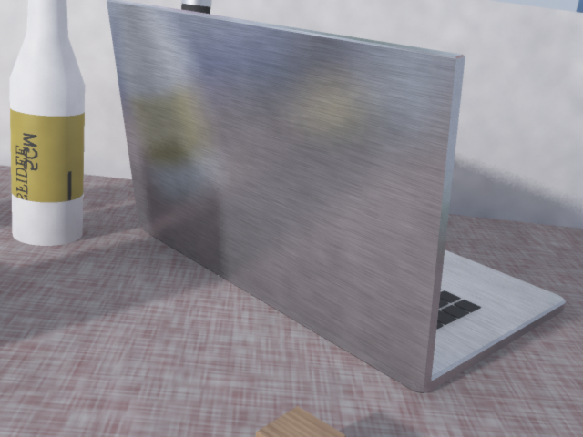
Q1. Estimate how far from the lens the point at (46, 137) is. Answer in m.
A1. 0.517

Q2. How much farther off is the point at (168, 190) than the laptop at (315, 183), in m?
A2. 0.143

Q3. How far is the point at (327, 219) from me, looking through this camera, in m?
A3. 0.407

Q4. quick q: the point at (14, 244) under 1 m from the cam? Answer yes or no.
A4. Yes

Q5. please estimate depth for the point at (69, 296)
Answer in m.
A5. 0.466

